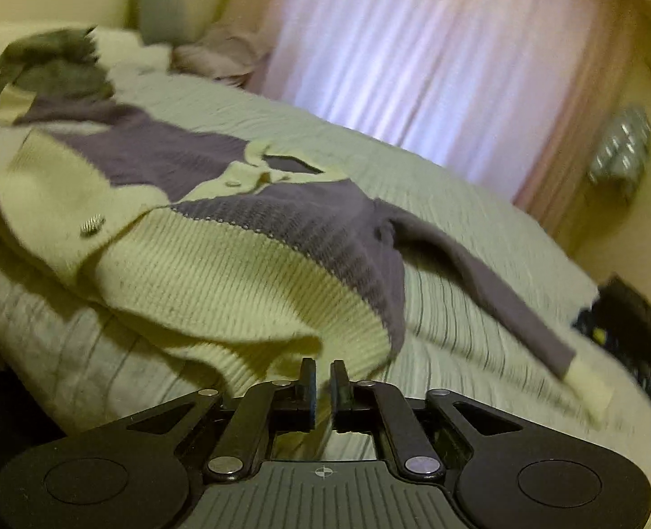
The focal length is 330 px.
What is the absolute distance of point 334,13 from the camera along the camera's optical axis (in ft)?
5.199

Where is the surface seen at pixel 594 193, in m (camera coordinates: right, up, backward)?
(1.714, 0.493, -1.593)

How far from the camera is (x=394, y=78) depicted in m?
1.705

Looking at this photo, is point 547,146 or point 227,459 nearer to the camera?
point 227,459

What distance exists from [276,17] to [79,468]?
7.404 ft

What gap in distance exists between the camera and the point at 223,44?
1.621 m

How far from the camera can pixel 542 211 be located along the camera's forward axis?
5.755 feet

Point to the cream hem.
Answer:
[280, 336]

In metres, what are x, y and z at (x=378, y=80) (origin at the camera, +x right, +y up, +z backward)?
(0.307, 1.082, -1.728)

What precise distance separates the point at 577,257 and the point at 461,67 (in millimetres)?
1404

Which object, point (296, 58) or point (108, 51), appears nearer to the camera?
point (108, 51)

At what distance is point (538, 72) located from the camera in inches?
57.25

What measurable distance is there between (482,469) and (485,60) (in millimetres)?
2134

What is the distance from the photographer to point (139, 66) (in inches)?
44.88

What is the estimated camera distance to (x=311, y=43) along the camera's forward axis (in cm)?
169.0

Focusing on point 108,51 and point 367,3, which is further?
point 367,3

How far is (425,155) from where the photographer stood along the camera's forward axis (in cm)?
186.4

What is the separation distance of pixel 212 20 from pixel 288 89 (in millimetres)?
781
